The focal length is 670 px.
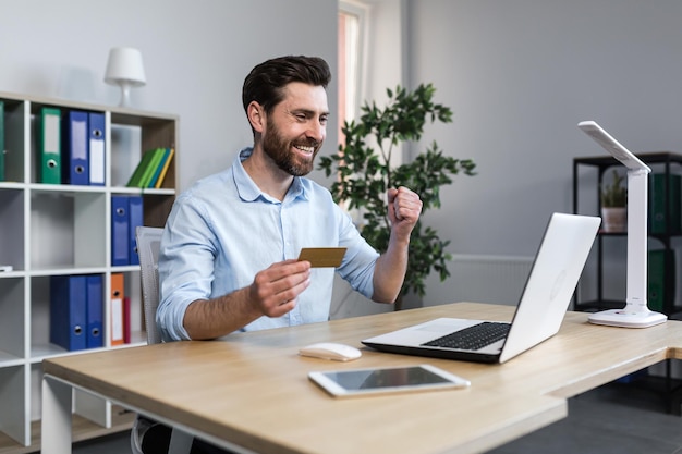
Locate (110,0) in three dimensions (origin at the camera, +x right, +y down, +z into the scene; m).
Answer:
(-1.11, -1.09, 3.25)

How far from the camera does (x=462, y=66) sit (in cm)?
484

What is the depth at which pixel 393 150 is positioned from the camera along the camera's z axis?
203 inches

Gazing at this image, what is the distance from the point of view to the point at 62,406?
1.18m

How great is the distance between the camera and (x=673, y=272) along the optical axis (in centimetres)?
364

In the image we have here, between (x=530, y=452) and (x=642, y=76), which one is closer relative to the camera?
(x=530, y=452)

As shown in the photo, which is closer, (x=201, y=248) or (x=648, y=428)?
(x=201, y=248)

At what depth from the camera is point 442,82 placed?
4.95 meters

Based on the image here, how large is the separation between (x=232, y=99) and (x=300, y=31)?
2.37 ft

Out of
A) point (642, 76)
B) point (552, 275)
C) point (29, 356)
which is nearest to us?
point (552, 275)

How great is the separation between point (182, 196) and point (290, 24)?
2772 mm

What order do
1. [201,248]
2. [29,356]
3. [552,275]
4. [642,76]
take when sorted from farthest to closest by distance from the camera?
[642,76]
[29,356]
[201,248]
[552,275]

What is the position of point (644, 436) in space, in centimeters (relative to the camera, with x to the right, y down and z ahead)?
(132, 91, 294)

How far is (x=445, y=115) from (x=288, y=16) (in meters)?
1.14

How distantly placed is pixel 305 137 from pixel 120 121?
1.70m

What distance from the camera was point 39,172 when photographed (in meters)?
2.80

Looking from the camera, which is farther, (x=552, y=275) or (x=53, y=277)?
(x=53, y=277)

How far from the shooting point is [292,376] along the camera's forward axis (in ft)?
3.40

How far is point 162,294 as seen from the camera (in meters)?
1.44

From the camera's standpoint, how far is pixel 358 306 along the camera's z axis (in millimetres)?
4727

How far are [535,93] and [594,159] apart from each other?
0.88 m

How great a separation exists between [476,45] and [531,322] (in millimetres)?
3941

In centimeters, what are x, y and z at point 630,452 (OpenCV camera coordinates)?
(118, 92, 273)
